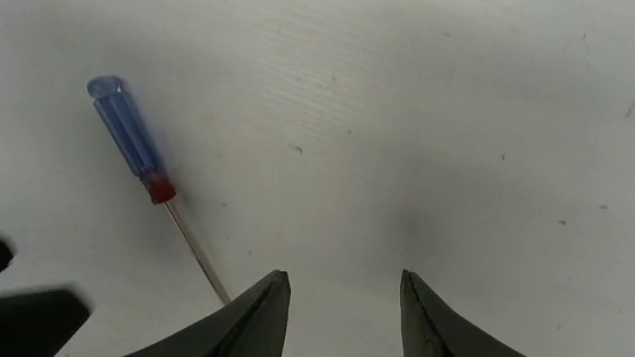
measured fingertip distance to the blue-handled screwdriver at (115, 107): 17.9 centimeters
